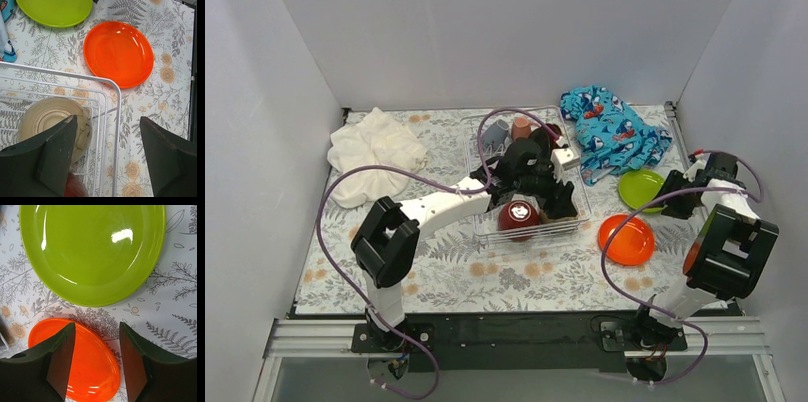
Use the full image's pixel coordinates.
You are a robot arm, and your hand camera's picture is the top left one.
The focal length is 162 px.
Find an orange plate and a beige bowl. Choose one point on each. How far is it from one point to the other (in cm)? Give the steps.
Orange plate: pixel (119, 53), depth ≈ 34.6 cm
Beige bowl: pixel (51, 121), depth ≈ 20.7 cm
Difference in the image plane ≈ 16.0 cm
Depth difference = 34.6 − 20.7 = 13.9 cm
Distance = √(difference in the image plane² + depth difference²) = √(16.0² + 13.9²) = 21.2 cm
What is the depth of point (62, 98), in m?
0.24
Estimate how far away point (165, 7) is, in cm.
42.2
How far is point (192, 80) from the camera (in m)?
0.39
